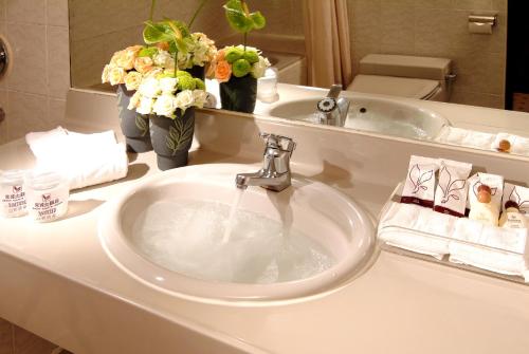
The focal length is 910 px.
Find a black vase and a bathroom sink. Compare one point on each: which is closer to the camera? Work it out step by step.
Black vase: at (132, 124), depth ≈ 187.7 cm
Bathroom sink: at (254, 244), depth ≈ 163.2 cm
Comparison: 163.2 < 187.7
Closer to the camera: bathroom sink
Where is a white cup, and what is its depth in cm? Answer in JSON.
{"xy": [47, 194], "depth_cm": 158.3}
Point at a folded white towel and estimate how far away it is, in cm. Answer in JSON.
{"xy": [79, 155], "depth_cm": 175.7}
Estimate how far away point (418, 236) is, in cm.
148.6
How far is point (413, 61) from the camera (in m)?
1.67
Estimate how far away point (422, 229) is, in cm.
149.3
